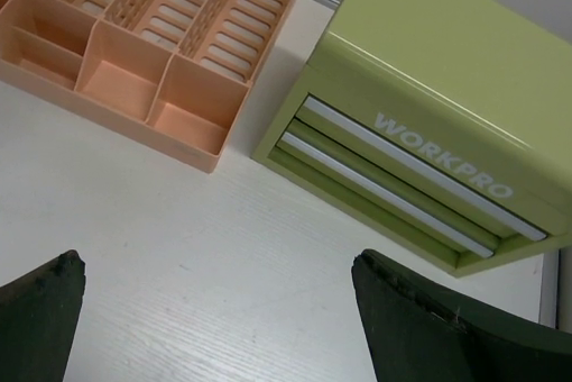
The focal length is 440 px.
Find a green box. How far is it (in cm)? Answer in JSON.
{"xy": [420, 108], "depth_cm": 34.0}
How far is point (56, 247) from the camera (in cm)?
41.6
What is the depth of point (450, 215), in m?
0.43
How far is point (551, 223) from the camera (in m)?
0.37
